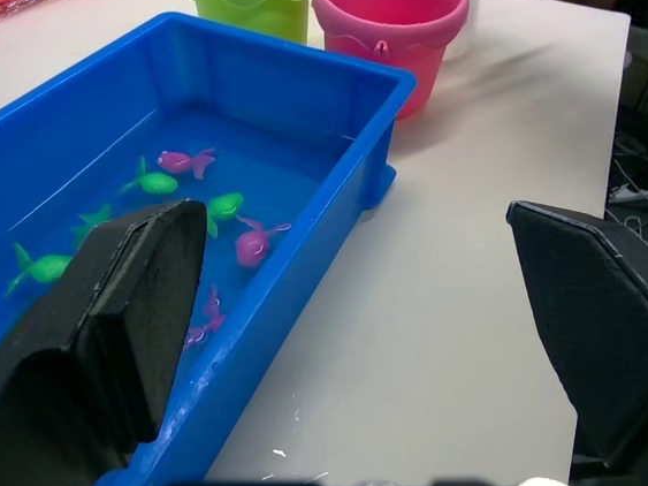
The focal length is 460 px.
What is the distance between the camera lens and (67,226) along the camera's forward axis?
0.276m

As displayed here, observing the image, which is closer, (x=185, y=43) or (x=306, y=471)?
(x=306, y=471)

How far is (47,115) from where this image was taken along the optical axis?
254 millimetres

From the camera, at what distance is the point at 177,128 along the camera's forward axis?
1.099 ft

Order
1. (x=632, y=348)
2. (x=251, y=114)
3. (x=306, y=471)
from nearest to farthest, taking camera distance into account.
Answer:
(x=632, y=348) < (x=306, y=471) < (x=251, y=114)

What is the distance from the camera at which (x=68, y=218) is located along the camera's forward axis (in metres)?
0.276

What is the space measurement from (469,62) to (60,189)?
1.226 feet

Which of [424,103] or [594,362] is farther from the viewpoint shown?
[424,103]

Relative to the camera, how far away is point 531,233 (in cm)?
9.0

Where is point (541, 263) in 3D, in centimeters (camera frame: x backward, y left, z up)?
(-8.6, -4.2, -0.4)

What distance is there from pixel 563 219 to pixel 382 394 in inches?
7.01

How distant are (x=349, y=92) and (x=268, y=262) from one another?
161 mm

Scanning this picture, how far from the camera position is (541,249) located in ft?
0.283

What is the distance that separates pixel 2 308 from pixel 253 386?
0.499ft

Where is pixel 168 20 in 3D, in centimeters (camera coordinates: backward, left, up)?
(-30.5, 10.6, 15.2)

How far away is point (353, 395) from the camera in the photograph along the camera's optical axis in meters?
0.235

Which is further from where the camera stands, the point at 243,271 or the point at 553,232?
the point at 243,271

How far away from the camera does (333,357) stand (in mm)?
244

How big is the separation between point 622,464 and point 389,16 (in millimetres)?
382

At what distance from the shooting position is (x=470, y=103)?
1.298ft

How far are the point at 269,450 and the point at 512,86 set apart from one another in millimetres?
376

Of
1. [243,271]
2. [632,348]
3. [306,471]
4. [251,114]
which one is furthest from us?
[251,114]

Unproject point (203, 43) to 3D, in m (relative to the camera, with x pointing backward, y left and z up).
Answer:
(-0.316, 0.085, 0.141)
